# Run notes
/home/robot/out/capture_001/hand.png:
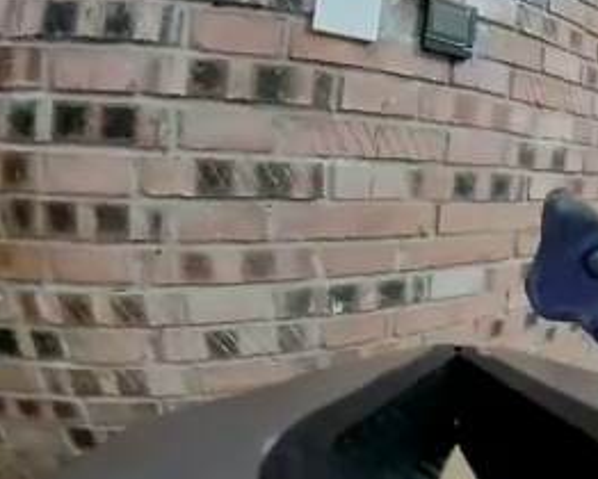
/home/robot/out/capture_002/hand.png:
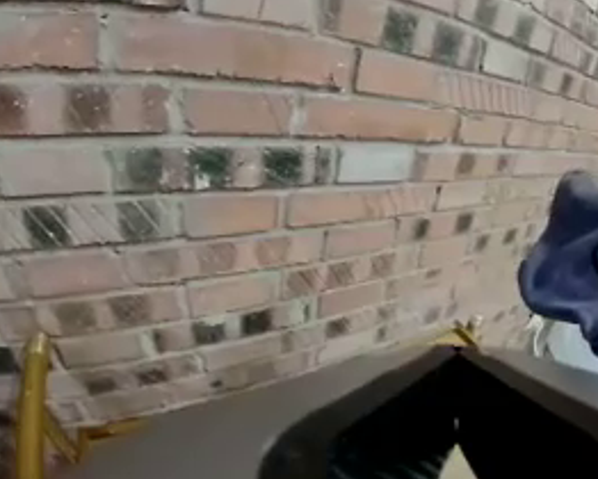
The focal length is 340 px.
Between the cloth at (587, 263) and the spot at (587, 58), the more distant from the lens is the spot at (587, 58).
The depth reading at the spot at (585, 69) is 463 millimetres.
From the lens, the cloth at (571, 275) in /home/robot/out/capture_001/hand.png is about 247 millimetres away.
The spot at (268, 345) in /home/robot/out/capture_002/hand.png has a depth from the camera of 568 millimetres.
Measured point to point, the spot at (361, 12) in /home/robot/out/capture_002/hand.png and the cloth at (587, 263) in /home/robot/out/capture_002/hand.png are 338 millimetres apart.
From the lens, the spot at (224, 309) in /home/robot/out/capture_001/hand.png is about 515 millimetres away.
